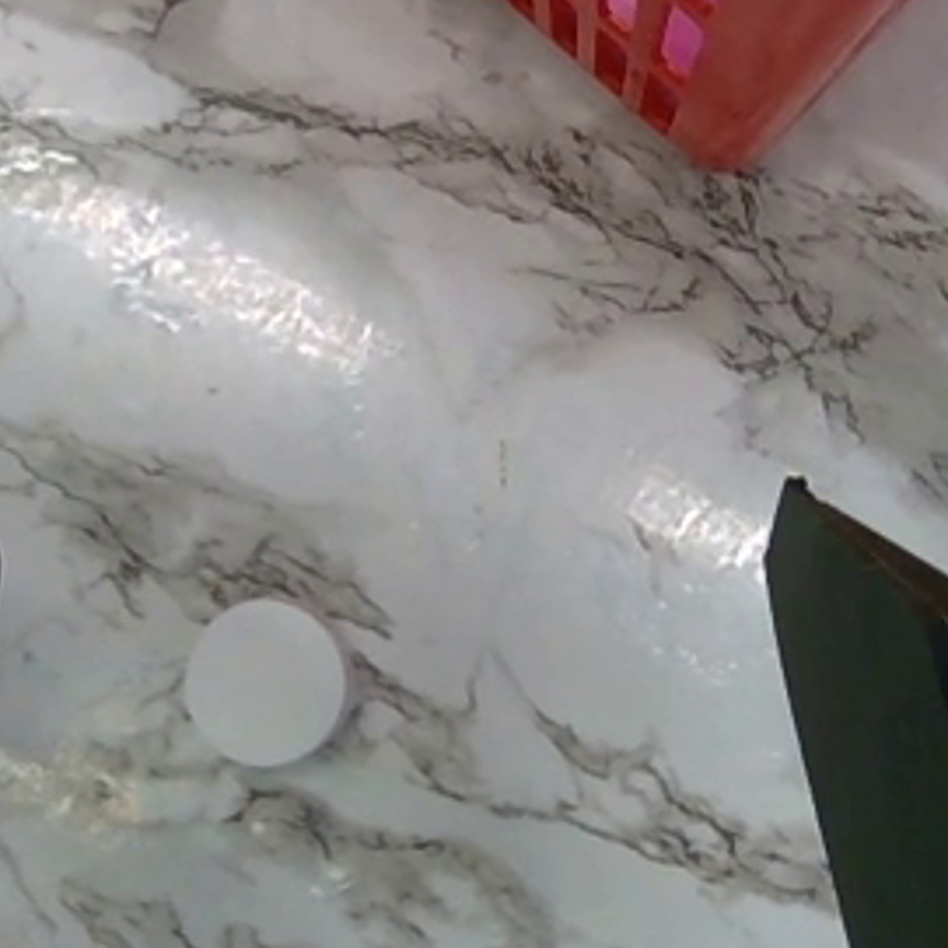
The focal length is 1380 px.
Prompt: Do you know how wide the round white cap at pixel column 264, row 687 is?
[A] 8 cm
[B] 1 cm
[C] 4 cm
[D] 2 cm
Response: C

